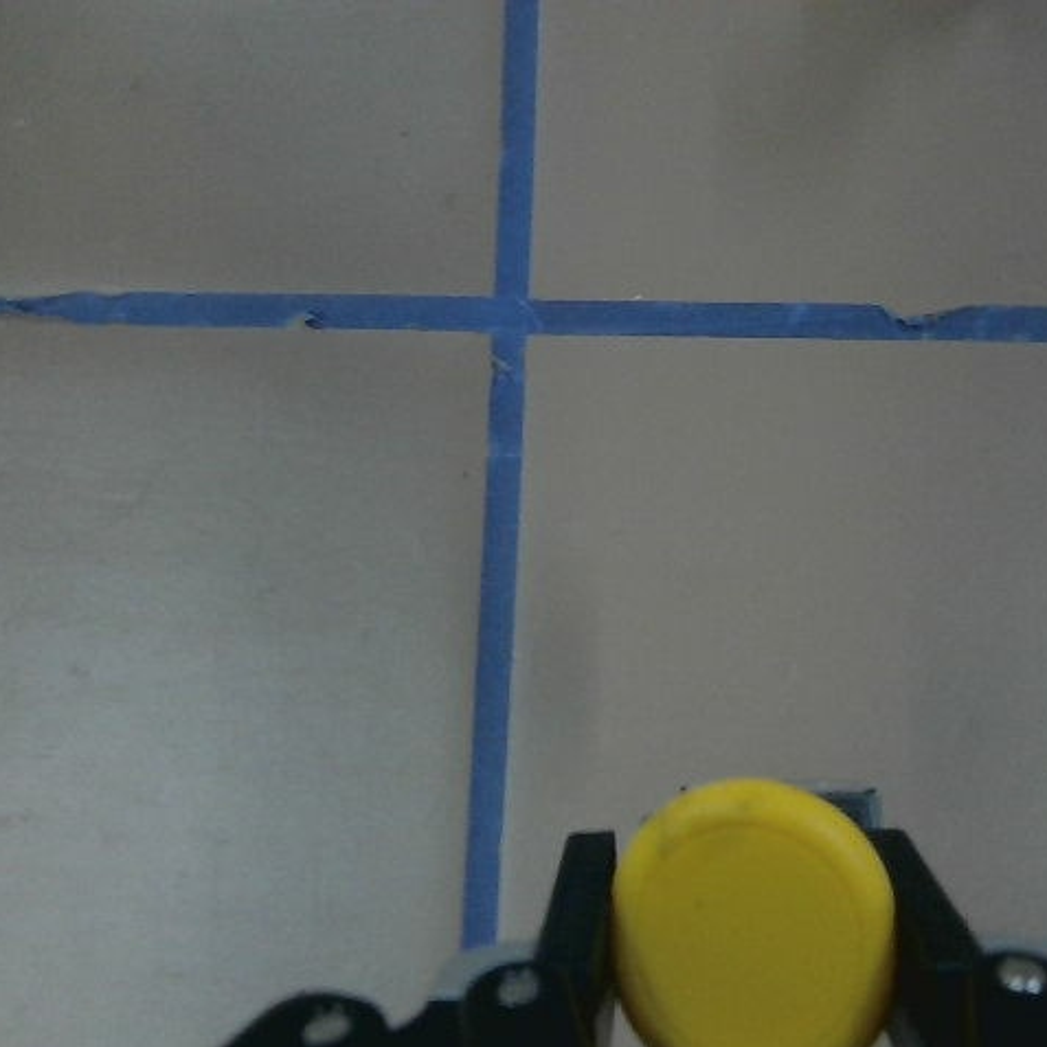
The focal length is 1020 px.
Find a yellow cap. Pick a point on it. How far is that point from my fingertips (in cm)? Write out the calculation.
Where the fingertips would meet: at (735, 894), depth ≈ 16.0 cm
Yellow cap: at (751, 894), depth ≈ 13.3 cm
Ahead = object depth - fingertip depth = 13.3 - 16.0 = -2.7 cm
Right of the fingertips ≈ 0.0 cm
Down from the fingertips ≈ -1.0 cm
Straight-line distance = √(ahead² + right² + down²) = √((-2.7)² + 0.0² + (-1.0)²) = 2.9 cm
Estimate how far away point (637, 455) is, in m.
0.28
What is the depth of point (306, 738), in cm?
28.7
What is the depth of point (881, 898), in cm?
13.3
